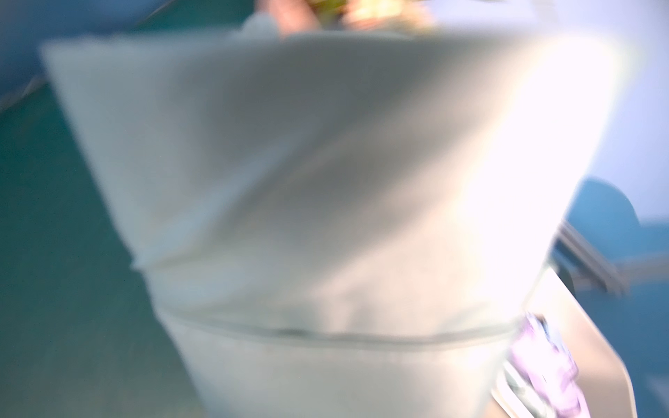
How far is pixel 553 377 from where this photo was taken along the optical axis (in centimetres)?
26.8

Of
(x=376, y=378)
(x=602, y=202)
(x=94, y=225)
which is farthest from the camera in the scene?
(x=602, y=202)

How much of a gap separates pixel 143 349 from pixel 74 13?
1.114 feet

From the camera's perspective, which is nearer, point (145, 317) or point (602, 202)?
point (145, 317)

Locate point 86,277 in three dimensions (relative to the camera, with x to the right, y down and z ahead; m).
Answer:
(-0.209, 0.044, 0.200)

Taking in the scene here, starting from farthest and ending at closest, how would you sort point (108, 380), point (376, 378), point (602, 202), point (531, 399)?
point (602, 202) → point (531, 399) → point (108, 380) → point (376, 378)

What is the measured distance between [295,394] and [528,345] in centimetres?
31.7

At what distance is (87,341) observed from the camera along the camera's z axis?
18.9cm

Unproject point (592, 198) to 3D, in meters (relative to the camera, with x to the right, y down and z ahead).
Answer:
(0.612, -0.053, 0.545)

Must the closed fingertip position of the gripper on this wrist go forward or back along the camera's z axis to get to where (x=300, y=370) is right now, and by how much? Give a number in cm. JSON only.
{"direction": "back", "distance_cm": 2.0}

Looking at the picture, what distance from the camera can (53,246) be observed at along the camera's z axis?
0.196 meters

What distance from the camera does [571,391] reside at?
0.273 metres

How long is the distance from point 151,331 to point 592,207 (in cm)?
86.7

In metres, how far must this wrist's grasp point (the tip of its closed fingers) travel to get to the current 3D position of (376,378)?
0.025

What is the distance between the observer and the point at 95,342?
191 millimetres

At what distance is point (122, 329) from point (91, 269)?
0.056 m

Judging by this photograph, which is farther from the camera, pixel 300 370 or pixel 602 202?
pixel 602 202

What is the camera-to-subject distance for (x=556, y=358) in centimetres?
26.9

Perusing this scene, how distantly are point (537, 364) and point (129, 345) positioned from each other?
41.9 centimetres

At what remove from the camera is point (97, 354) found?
18.9 centimetres

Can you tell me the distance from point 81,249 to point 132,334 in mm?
83

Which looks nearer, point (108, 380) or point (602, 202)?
point (108, 380)

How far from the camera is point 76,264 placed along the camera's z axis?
199 millimetres

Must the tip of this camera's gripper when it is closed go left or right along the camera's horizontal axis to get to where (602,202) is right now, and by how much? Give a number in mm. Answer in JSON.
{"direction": "right", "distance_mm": 628}

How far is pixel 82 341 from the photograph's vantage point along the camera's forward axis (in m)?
0.188

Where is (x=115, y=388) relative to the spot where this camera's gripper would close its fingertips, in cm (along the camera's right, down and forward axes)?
(-17.5, 7.5, 9.3)

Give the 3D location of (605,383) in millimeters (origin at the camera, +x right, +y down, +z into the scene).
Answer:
(399, 217, 337)
